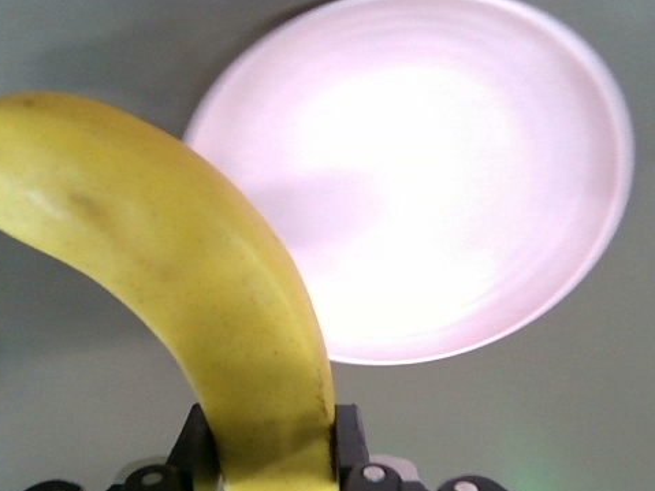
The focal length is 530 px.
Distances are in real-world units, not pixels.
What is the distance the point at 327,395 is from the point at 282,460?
21mm

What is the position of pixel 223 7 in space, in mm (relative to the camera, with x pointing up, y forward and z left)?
(97, 212, 42)

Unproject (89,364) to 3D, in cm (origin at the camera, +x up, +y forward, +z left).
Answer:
(-7.7, 33.9, 15.5)

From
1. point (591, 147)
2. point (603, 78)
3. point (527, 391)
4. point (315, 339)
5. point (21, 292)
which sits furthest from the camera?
point (527, 391)

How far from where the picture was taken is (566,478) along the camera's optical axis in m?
0.428

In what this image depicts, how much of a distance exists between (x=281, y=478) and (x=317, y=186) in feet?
0.474

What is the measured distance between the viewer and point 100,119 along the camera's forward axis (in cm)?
11.8

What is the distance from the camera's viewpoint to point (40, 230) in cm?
11.4

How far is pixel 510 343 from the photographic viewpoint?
1.094ft

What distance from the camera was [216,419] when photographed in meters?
0.134

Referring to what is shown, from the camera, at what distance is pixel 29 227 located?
0.376ft

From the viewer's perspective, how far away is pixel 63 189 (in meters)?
0.109

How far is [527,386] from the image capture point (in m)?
0.359

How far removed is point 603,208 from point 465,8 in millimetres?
115

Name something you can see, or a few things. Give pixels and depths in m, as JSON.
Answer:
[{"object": "banana", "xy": [144, 211], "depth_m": 0.114}, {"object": "bare pink plate", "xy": [445, 183], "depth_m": 0.255}]

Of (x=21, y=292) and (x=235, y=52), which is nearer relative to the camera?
(x=235, y=52)

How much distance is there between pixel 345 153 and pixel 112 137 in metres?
0.141

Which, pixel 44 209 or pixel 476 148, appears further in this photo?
pixel 476 148
